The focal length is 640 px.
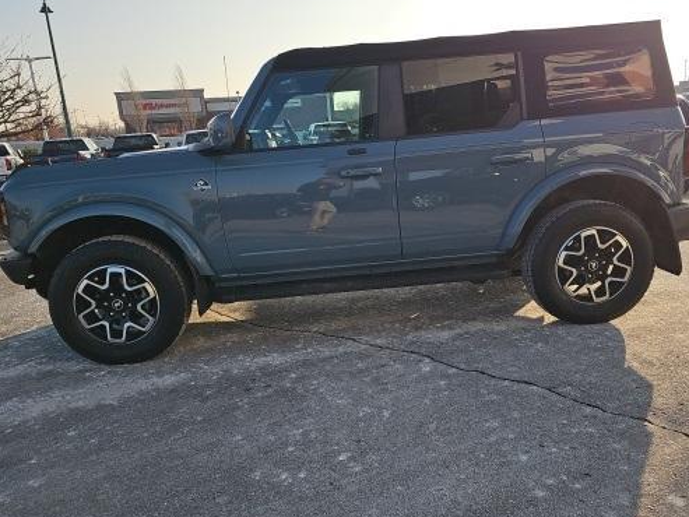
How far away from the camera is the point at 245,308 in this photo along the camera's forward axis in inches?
217

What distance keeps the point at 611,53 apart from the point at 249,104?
7.96 ft

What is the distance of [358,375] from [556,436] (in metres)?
1.28

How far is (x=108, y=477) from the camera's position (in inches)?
116

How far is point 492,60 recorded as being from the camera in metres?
4.23

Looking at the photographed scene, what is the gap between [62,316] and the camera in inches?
167

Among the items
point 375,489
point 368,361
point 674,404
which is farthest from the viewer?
point 368,361

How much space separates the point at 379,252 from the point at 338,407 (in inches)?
49.4

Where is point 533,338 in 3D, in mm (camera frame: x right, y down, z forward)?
(1244, 530, 4178)

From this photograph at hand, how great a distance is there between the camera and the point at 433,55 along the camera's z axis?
4.21 m

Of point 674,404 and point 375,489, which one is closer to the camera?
point 375,489

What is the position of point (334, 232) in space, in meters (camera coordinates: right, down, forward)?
(-0.06, -0.17, 4.25)

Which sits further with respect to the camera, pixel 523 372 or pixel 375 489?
pixel 523 372

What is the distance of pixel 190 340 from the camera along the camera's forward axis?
478 cm

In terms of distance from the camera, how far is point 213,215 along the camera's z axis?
4.21 metres

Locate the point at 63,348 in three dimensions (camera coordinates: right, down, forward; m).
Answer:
(-2.05, 0.66, 4.83)

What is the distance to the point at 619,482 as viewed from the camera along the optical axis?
8.26ft

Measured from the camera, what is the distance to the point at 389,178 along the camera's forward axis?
417cm

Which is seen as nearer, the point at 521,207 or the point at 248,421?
the point at 248,421

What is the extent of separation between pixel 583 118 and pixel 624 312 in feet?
4.44

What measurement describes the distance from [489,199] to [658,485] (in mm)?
2214

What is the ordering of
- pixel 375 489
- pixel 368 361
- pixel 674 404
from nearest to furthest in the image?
1. pixel 375 489
2. pixel 674 404
3. pixel 368 361

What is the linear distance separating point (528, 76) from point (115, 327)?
3.19 meters
